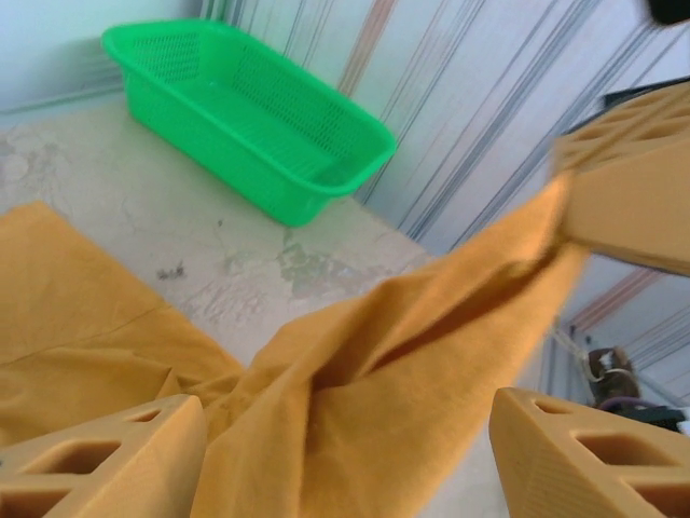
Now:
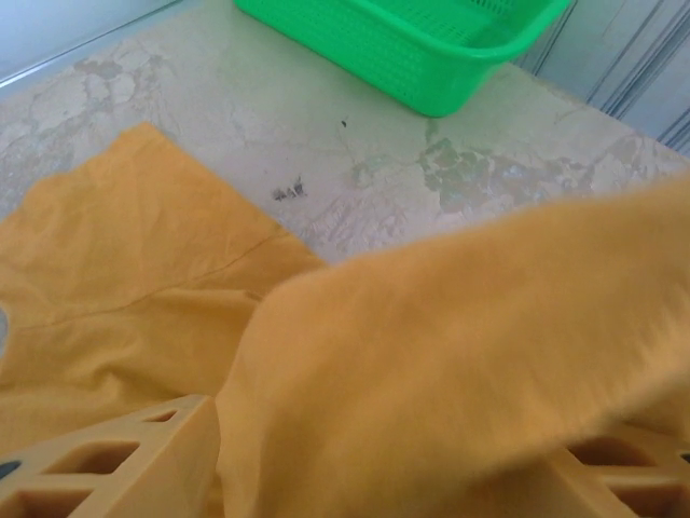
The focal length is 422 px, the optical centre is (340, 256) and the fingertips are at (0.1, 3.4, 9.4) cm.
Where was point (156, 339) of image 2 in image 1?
[43, 391]
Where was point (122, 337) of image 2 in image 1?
[7, 389]
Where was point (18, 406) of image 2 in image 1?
out of view
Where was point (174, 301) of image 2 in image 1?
[60, 359]
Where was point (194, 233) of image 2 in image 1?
[83, 301]
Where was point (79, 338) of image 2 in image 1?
out of view
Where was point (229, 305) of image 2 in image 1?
[115, 363]
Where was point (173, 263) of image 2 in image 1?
[60, 326]
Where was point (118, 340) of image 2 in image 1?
[3, 392]
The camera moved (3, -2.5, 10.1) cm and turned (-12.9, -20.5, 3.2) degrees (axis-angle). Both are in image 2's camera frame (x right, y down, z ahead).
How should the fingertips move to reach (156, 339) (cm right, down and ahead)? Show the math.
In image 1: (43, 391)
Lens distortion: small
Corrected for the turn = (43, 391) rotated by (12.9, 20.5, -3.2) degrees = (241, 288)
Parallax in x = 241 − 156 = 85 px
Pixels from centre = 241 − 340 = -99 px
Depth = (focal length × move right − pixels from centre × move ahead) ÷ parallax = (422 × 3 − (-99) × 10.1) ÷ 85 = (1266 − (-999.9)) ÷ 85 = 2265.9 ÷ 85 = 26.7 cm
Right of the camera = (x − centre x) × depth ÷ focal length = (156 − 340) × 26.7 ÷ 422 = -11.6 cm
Down from the camera = (y − centre y) × depth ÷ focal length = (339 − 256) × 26.7 ÷ 422 = 5.3 cm
Offset = (right, down, depth) − fingertips = (-11.6, 5.3, 26.7) − (0.1, 3.4, 9.4) = (-11.7, 1.9, 17.3) cm
Between the fingers? no
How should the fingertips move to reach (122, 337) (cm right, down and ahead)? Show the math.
In image 1: (7, 389)
Lens distortion: small
Corrected for the turn = (7, 389) rotated by (12.9, 20.5, -3.2) degrees = (217, 286)
Parallax in x = 217 − 122 = 95 px
Pixels from centre = 217 − 340 = -123 px
Depth = (focal length × move right − pixels from centre × move ahead) ÷ parallax = (422 × 3 − (-123) × 10.1) ÷ 95 = (1266 − (-1242.3)) ÷ 95 = 2508.3 ÷ 95 = 26.4 cm
Right of the camera ≈ -13.8 cm
Down from the camera ≈ 5.1 cm
Offset = (right, down, depth) − fingertips = (-13.8, 5.1, 26.4) − (0.1, 3.4, 9.4) = (-13.9, 1.7, 17.0) cm
Between the fingers? no
